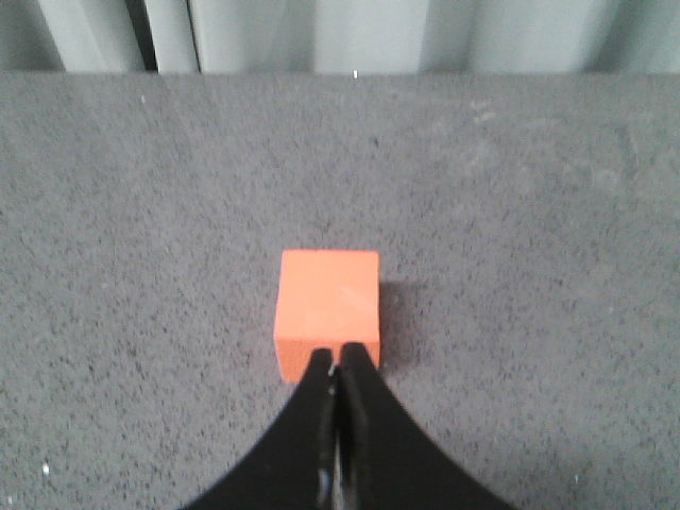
(1) Fingertips to the orange cube at [326, 307], what's the distance? Report lengths in mm.
Solution: 179 millimeters
